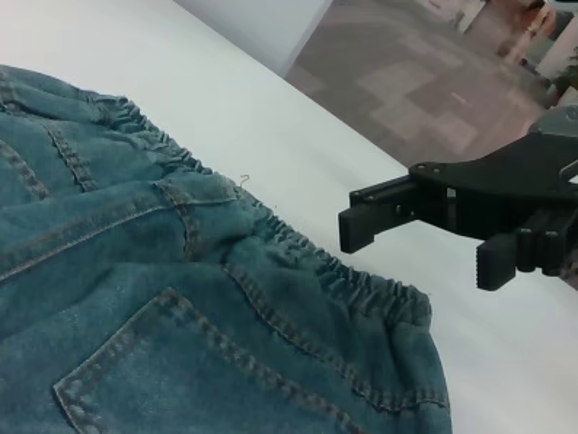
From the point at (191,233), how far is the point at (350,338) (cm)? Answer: 9.9cm
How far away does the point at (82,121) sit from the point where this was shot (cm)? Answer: 51.1cm
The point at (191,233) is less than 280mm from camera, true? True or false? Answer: false
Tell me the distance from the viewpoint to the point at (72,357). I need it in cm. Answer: 32.0cm
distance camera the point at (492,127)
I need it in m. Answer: 4.530m
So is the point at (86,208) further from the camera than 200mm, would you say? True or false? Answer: true
